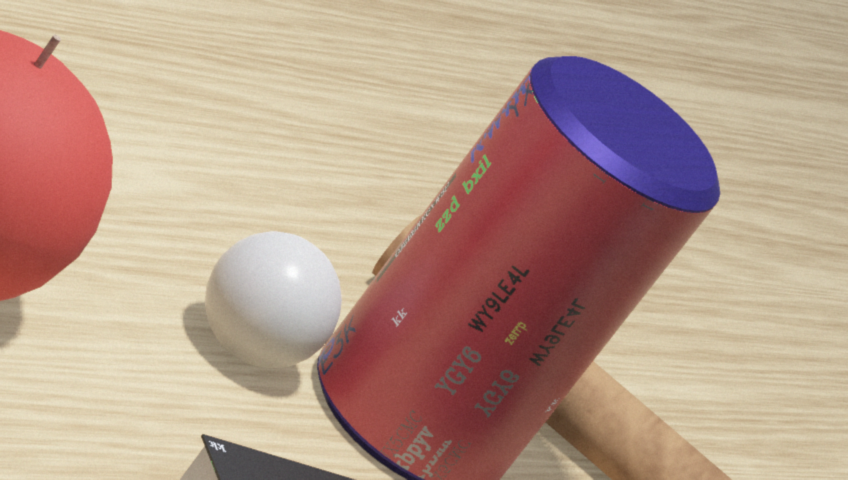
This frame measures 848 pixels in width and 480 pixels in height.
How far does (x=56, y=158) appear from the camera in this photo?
1.03m

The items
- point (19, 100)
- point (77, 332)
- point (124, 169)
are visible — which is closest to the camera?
point (19, 100)

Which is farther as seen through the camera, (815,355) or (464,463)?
(815,355)

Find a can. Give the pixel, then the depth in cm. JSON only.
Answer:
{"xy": [517, 273], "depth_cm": 110.6}

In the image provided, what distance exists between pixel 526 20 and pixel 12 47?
1.506 feet

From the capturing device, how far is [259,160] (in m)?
1.25

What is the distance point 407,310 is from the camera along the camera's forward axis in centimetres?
112.6

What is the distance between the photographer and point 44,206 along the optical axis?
103.2 cm

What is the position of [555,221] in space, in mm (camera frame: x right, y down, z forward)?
(37, -5, 1098)

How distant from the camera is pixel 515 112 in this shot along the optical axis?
110.9 centimetres

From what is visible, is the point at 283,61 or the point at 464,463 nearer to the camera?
the point at 464,463

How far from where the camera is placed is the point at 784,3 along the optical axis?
5.475 feet

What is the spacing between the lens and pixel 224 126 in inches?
49.44

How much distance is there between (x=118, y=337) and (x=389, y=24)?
0.32 meters

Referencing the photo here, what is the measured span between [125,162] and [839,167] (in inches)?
17.34

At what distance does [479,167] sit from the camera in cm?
111.5

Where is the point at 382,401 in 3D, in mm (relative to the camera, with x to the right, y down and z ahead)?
(-12, 47, 1132)

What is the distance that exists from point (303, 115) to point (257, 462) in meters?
0.26
